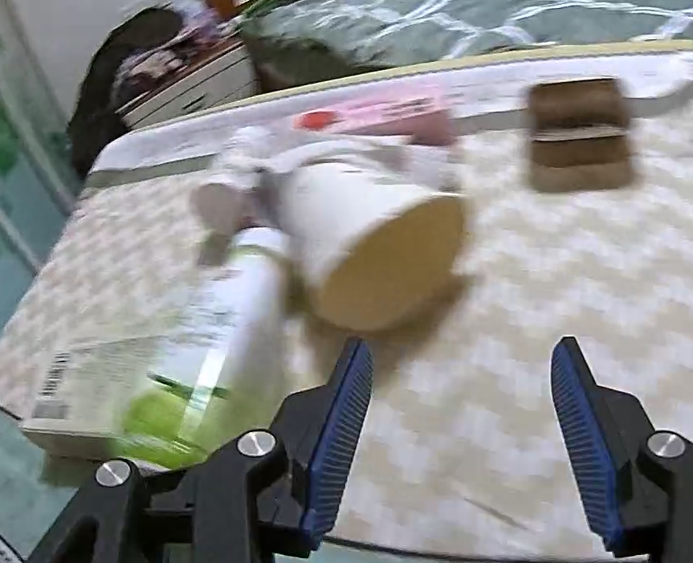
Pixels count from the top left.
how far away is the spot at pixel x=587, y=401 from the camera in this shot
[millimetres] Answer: 86
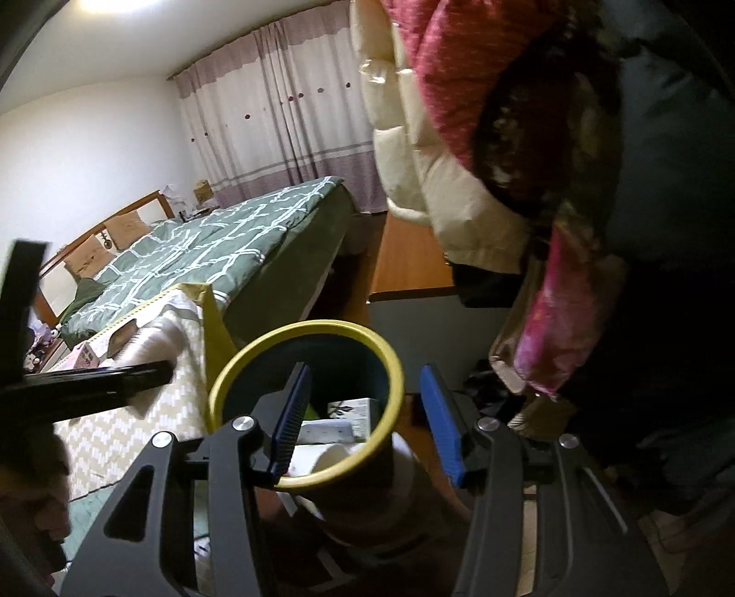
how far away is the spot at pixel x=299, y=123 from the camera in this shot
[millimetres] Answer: 2475
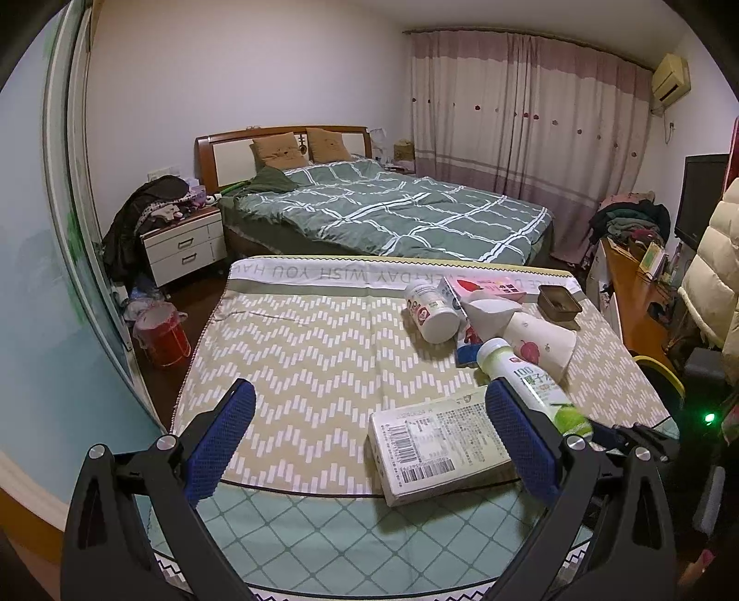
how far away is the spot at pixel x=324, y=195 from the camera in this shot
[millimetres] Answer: 1588
